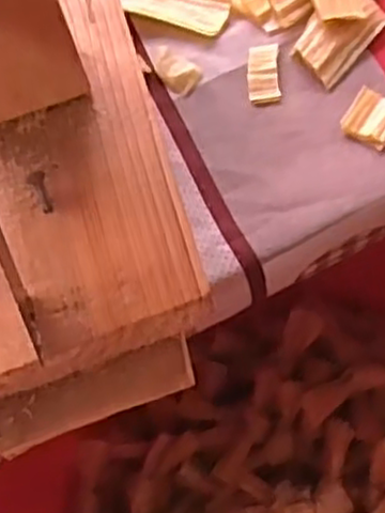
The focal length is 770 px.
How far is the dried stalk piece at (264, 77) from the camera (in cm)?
28.9
